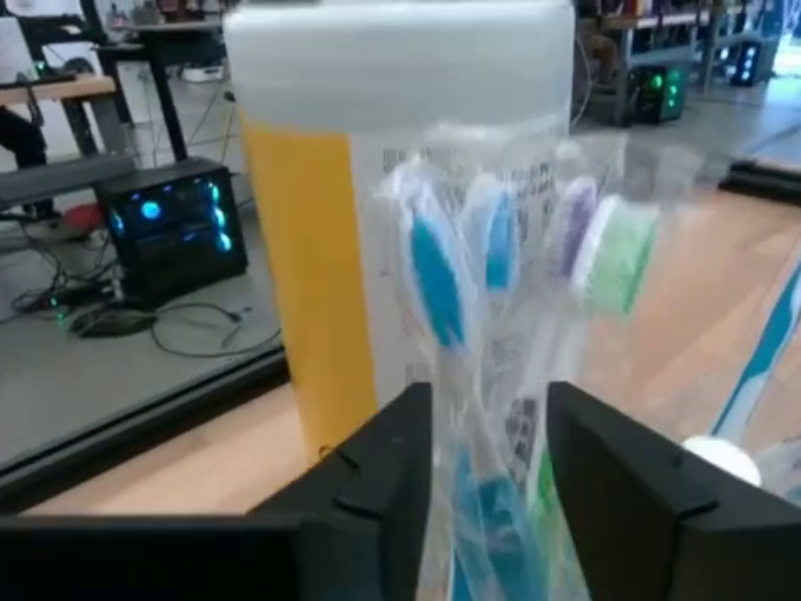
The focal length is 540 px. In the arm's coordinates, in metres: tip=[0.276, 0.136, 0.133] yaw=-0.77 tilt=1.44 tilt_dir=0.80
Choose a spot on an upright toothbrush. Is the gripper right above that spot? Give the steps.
Upright toothbrush: pixel (484, 503)
Going straight down, the gripper lands at: (480, 541)
Error right in the picture ≈ 0.002 m
Error up in the picture ≈ 0.006 m
Picture right, in the arm's axes = (cos(yaw), sin(yaw)) = (cos(-0.77), sin(-0.77)) = (0.718, -0.696)
Picture up, in the arm's axes = (-sin(yaw), cos(yaw)) = (0.696, 0.718)
Move = error right × picture right + error up × picture up = 0.002 × (0.718, -0.696) + 0.006 × (0.696, 0.718) = (0.006, 0.003) m
Target = tip + move = (0.276, 0.136) + (0.006, 0.003) = (0.282, 0.139) m
Length of the move = √(0.006² + 0.003²) = 0.007 m
Lined up (within 0.02 m)? 0.007 < 0.02, so yes
